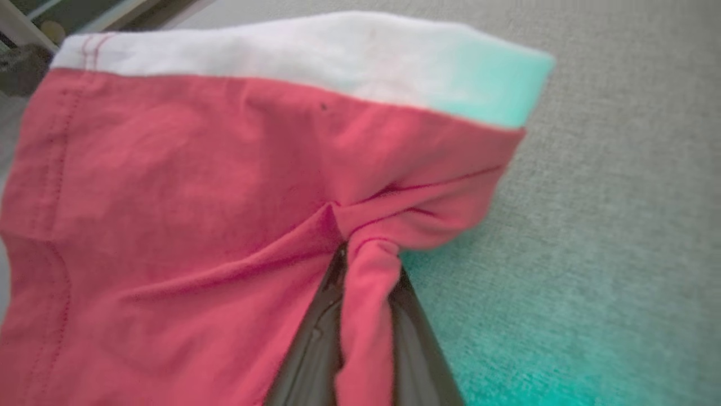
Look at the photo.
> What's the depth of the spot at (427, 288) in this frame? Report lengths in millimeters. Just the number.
93
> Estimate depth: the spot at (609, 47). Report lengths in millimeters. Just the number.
121
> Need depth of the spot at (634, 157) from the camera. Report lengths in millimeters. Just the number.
93
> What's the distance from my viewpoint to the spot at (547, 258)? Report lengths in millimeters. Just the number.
86
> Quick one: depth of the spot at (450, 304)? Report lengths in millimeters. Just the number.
89
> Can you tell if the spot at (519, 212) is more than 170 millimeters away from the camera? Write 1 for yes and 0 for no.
0
